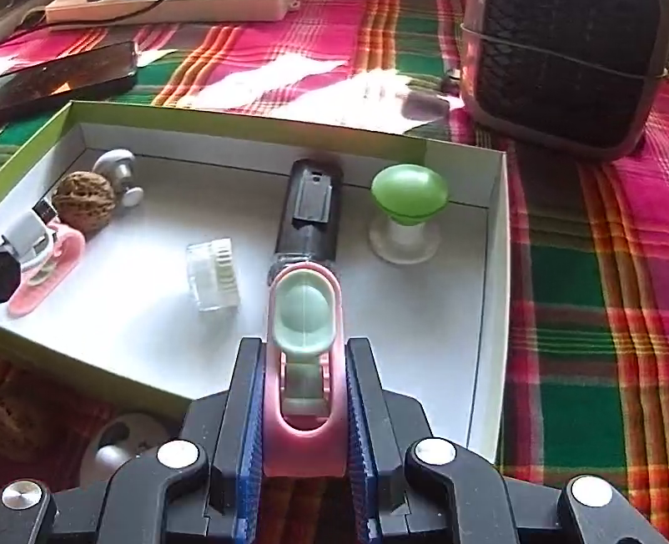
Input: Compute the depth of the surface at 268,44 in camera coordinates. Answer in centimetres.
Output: 36.8 centimetres
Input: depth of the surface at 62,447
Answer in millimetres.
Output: 168 millimetres
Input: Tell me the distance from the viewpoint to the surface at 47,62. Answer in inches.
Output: 13.9 inches
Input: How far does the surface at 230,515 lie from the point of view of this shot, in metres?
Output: 0.071 metres
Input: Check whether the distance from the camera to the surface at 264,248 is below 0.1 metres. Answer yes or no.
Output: no
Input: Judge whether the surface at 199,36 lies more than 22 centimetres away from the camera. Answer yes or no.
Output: yes
